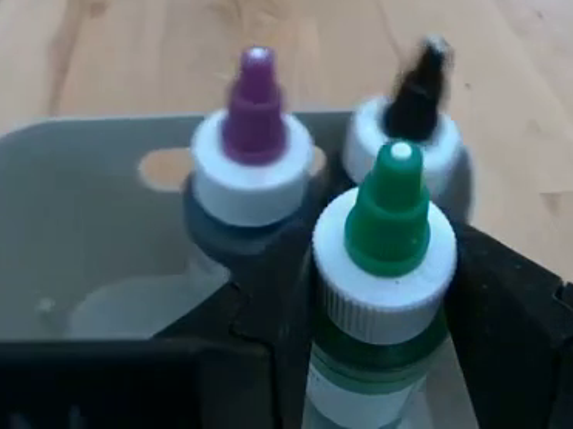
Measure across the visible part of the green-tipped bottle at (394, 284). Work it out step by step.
Actual span ≈ 2.1 cm
Edge pixels: (321, 281), (446, 287)
Apparent span = √((446 - 321)² + (287 - 281)²) = 125 px
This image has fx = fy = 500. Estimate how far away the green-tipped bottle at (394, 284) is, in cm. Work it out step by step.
Depth = focal length × actual span / apparent span = 500 × 2.1 / 125 = 8.4 cm
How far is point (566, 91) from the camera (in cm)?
31.3
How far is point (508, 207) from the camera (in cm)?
24.3
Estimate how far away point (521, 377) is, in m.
0.07
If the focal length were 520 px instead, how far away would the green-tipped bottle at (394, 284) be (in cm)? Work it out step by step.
Depth = focal length × actual span / apparent span = 520 × 2.1 / 125 = 8.7 cm
